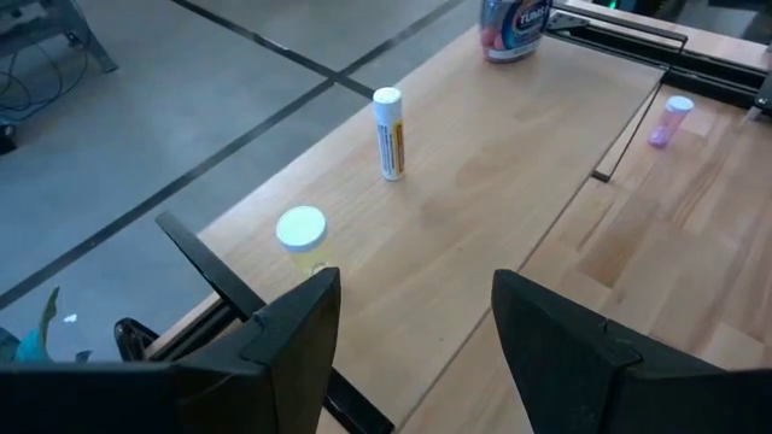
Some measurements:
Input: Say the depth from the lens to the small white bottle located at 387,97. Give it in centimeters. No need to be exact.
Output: Roughly 25 cm.
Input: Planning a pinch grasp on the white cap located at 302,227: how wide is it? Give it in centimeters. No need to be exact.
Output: 3 cm, roughly.
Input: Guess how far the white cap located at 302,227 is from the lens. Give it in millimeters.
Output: Close to 206 mm.
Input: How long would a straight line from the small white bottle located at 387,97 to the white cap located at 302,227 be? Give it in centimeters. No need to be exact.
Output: Approximately 10 cm.
